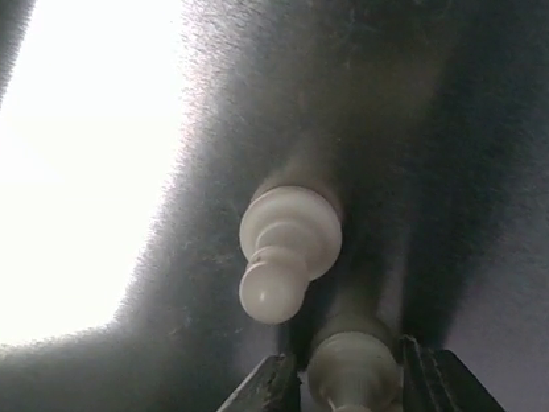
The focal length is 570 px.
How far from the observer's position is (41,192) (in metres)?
0.099

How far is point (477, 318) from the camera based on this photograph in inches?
3.81

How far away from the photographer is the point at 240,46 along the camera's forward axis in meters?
0.086

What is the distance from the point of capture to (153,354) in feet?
0.352

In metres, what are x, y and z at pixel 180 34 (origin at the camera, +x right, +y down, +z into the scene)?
(-0.014, -0.026, 0.087)

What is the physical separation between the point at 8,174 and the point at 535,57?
8.6 centimetres

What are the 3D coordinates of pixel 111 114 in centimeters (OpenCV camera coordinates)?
(-2.5, -1.5, 9.3)

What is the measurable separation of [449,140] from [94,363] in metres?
0.075

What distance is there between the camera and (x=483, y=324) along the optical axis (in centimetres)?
9.7

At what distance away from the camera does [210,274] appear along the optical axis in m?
0.100

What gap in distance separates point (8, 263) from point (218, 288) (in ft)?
0.120

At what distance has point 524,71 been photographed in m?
0.081

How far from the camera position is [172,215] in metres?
0.098

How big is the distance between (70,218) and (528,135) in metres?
0.076

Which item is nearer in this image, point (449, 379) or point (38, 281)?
point (449, 379)

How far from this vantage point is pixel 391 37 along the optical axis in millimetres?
82

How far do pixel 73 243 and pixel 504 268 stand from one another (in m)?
0.074

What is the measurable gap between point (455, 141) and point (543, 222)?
21 mm

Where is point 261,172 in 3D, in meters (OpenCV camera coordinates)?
(-0.002, -0.005, 0.092)

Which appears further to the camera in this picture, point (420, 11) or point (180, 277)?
point (180, 277)

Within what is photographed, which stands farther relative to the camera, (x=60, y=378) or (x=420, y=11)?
(x=60, y=378)
